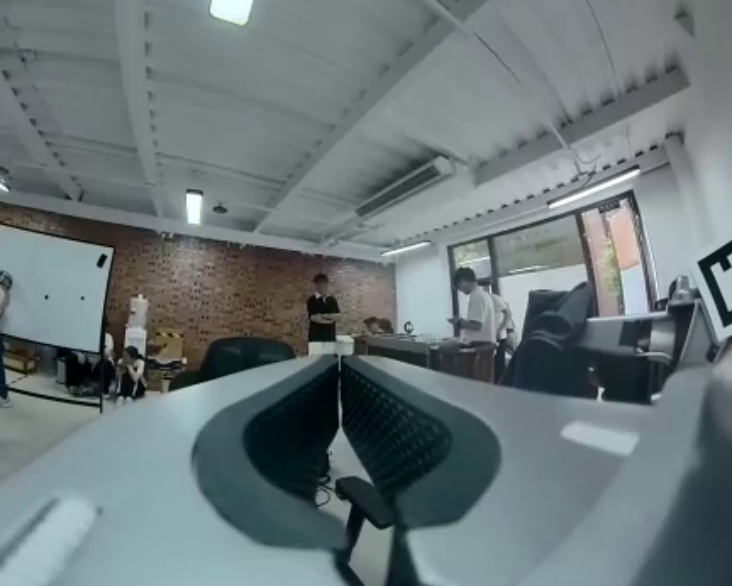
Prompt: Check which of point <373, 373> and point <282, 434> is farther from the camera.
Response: point <373, 373>

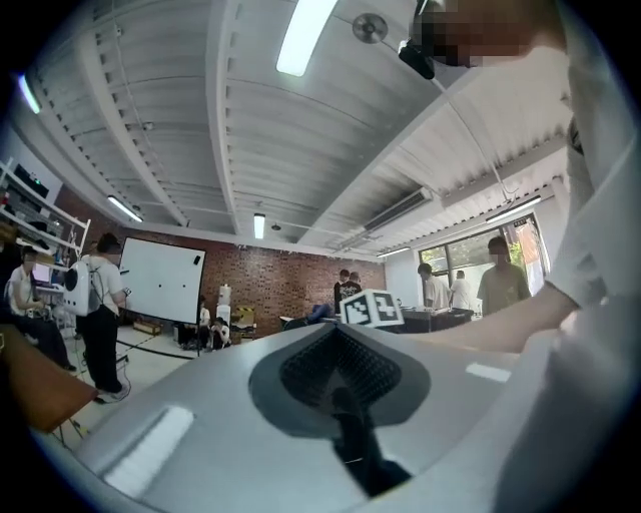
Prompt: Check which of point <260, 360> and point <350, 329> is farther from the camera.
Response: point <350, 329>

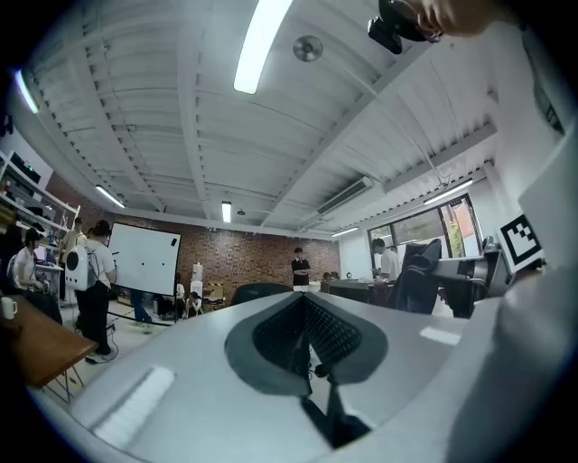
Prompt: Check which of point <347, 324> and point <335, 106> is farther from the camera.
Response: point <335, 106>

